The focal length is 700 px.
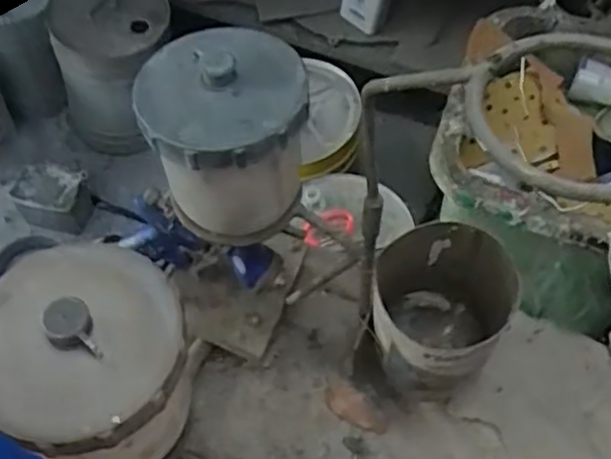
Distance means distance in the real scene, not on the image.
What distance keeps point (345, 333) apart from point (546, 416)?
18.8cm

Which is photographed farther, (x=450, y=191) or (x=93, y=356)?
(x=450, y=191)

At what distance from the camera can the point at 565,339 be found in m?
0.662

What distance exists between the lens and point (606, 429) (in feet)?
2.027

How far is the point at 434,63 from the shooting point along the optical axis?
170.4cm

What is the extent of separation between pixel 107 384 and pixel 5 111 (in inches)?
66.00

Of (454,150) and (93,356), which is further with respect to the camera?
(454,150)

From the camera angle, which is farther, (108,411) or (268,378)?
(268,378)

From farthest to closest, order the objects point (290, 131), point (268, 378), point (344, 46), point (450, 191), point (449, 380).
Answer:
point (344, 46) → point (450, 191) → point (268, 378) → point (449, 380) → point (290, 131)

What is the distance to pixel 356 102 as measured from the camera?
1.422 m

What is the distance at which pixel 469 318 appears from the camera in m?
0.661

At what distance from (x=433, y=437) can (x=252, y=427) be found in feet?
0.516

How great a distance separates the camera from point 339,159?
1.417 metres

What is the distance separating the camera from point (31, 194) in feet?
5.344

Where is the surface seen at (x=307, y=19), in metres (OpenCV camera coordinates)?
(0.006, -0.534, 1.795)

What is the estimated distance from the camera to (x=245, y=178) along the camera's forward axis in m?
0.417

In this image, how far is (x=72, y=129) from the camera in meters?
1.855

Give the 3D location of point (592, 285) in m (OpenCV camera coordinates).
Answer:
(0.442, 0.086, 1.102)

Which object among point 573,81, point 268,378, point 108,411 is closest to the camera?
point 108,411

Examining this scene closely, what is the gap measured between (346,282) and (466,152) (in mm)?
465

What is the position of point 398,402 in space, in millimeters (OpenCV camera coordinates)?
(82, 154, 630)

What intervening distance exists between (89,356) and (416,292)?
1.295 ft

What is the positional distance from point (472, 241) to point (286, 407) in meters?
0.222
